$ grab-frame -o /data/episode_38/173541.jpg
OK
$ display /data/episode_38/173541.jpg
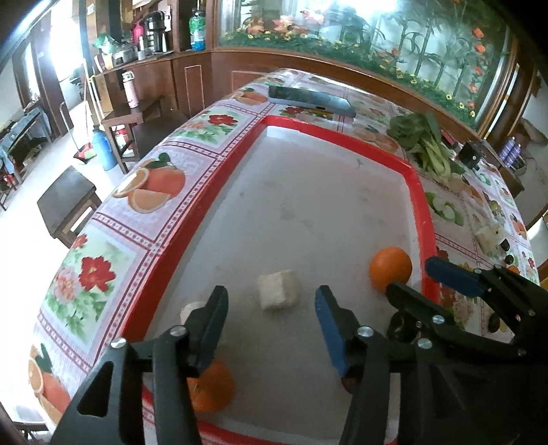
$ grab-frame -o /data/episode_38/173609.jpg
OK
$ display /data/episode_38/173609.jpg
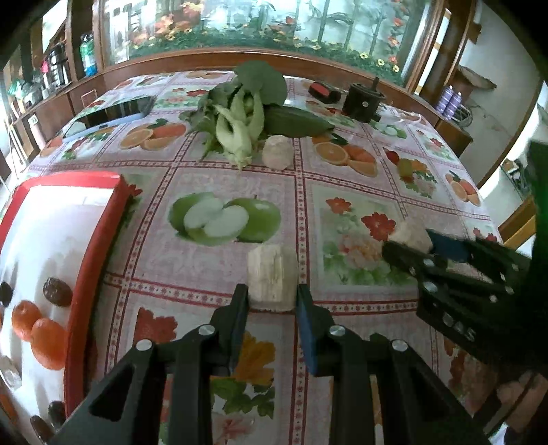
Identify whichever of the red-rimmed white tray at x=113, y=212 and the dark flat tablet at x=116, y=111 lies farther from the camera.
the dark flat tablet

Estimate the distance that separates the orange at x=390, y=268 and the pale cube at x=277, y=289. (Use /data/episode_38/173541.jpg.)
about 8.5 centimeters

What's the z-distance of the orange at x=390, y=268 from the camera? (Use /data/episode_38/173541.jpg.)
about 13.8 centimeters

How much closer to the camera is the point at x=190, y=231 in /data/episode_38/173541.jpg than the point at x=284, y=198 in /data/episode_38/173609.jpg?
2.5 centimeters

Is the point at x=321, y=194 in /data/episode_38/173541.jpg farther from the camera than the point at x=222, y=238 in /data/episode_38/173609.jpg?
yes

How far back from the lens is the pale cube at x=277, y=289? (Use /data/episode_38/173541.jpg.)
about 12.8 centimeters

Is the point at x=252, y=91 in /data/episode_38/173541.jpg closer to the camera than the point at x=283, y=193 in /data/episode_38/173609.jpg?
no

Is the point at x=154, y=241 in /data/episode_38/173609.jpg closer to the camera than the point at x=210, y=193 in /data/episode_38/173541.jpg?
yes

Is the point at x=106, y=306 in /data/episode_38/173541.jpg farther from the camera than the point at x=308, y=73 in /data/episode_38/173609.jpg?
no

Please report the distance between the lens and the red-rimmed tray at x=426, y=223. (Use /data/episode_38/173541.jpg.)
about 16.9 centimeters

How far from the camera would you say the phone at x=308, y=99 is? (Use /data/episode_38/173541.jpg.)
about 32.3 centimeters

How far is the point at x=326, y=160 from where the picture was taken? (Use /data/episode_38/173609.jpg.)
about 21.4 centimeters

